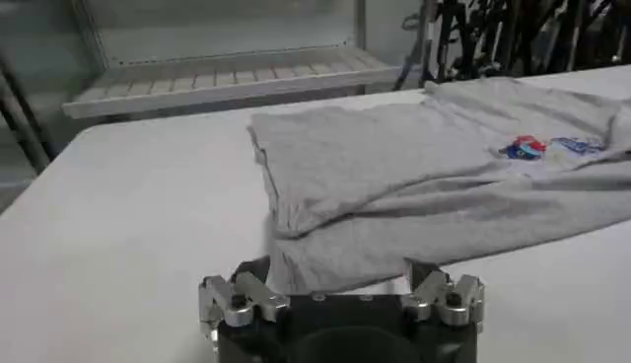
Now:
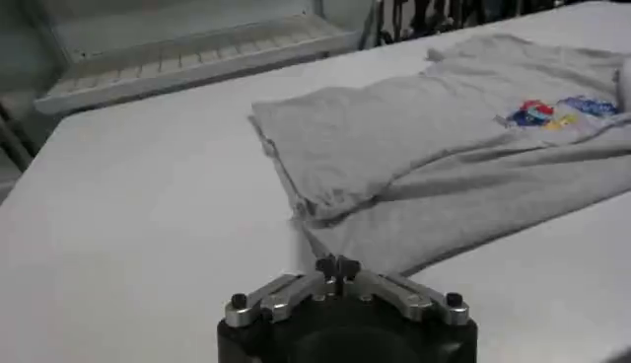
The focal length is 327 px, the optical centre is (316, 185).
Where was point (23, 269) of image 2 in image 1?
out of view
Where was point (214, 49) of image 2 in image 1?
[251, 70]
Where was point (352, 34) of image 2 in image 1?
[391, 69]
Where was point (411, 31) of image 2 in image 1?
[455, 72]
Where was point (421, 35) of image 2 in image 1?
[468, 77]
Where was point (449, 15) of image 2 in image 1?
[495, 59]
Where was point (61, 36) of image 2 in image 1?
[103, 43]
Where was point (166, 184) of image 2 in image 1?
[178, 227]
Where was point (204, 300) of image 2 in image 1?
out of view
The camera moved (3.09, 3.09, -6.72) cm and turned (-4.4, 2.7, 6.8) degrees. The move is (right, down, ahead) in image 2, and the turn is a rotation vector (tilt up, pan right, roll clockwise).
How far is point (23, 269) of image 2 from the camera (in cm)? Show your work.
Match in image 1: out of view, so can't triangulate
Depth ≈ 27.6 cm
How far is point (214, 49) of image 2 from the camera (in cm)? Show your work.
Match in image 1: (251, 70)
Lens distortion: small
Corrected for the turn = (251, 70) rotated by (4.4, -2.7, -6.8) degrees = (217, 49)
Disparity in x = 217 − 214 = 3 px, too small to triangulate
Depth ≈ 103.8 cm
